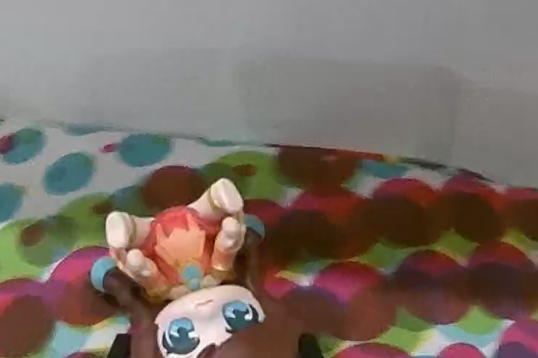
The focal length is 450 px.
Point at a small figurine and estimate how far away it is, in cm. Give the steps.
Location: (195, 305)
Edge pixels: (131, 355), (275, 304)
Size in pixels = sqrt((275 - 131)**2 + (355 - 304)**2) = 153 px
Actual size ~ 3.7 cm
Depth = focal length * actual size / size in pixels = 450 * 3.7 / 153 = 10.9 cm
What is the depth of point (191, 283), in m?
0.11
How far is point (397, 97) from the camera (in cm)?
16.0
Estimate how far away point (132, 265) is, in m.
0.11
